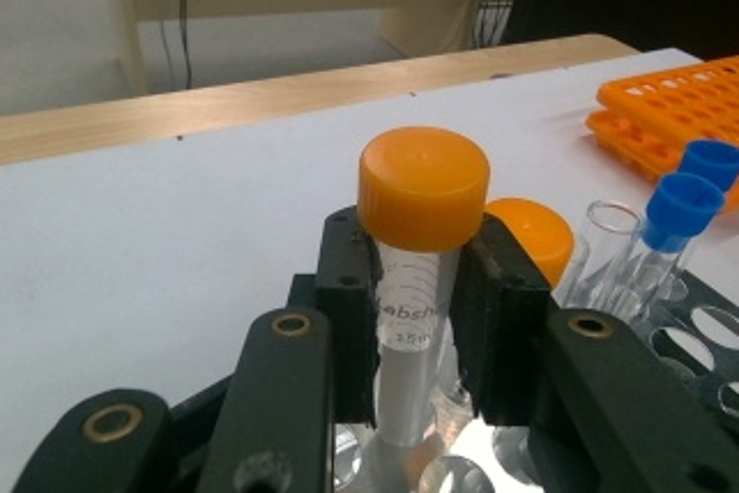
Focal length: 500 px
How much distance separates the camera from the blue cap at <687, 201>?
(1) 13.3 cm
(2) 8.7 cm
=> 1
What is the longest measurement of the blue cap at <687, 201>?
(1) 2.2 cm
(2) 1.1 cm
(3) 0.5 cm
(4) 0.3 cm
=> 1
